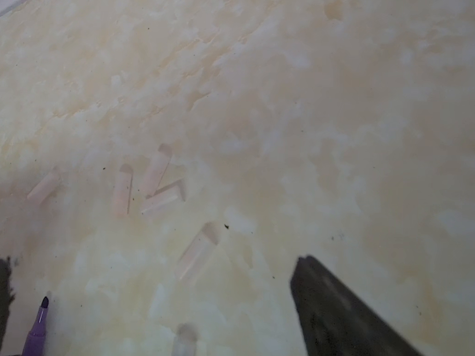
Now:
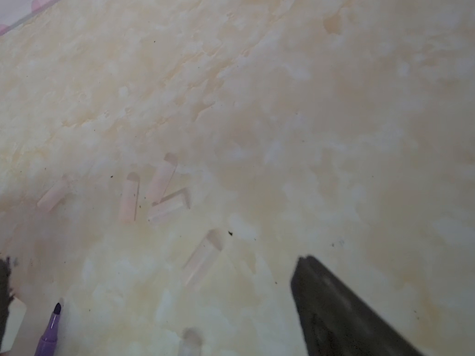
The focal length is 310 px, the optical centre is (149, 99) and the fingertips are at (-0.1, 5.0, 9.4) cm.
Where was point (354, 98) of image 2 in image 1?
[356, 86]
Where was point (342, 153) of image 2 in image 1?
[343, 143]
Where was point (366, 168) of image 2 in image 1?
[368, 158]
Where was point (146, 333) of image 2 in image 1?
[140, 329]
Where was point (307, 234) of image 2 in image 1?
[305, 227]
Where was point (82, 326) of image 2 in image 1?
[74, 322]
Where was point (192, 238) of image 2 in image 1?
[188, 231]
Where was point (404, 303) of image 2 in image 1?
[405, 298]
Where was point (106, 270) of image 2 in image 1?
[98, 264]
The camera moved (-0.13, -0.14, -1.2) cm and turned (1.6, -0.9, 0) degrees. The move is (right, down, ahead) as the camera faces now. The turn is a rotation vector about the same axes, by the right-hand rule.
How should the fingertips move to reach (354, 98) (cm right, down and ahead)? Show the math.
Match in image 1: (356, 86)
Lens distortion: small
With the camera's turn undone = (356, 86) rotated by (-1.6, 0.9, 0) degrees = (363, 95)
Parallax in x = 363 - 354 = 9 px, too small to triangulate
Depth ≈ 24.9 cm
Right of the camera = (x - centre x) * depth / focal length = (354 - 149) * 24.9 / 310 = 16.5 cm
Down from the camera = (y - centre y) * depth / focal length = (98 - 99) * 24.9 / 310 = -0.1 cm
Offset = (right, down, depth) - fingertips = (16.5, -0.1, 24.9) - (-0.1, 5.0, 9.4) = (16.6, -5.1, 15.5) cm
Would the fingertips close on that exact spot? no
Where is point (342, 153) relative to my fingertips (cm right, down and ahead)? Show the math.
Match in image 1: (343, 143)
Lens distortion: small
With the camera's turn undone = (343, 143) rotated by (-1.6, 0.9, 0) degrees = (351, 152)
Parallax in x = 351 - 342 = 9 px, too small to triangulate
Depth ≈ 23.8 cm
Right of the camera ≈ 14.8 cm
Down from the camera ≈ 3.9 cm
Offset = (right, down, depth) - fingertips = (14.8, 3.9, 23.8) - (-0.1, 5.0, 9.4) = (14.9, -1.1, 14.4) cm
Would the fingertips close on that exact spot? no
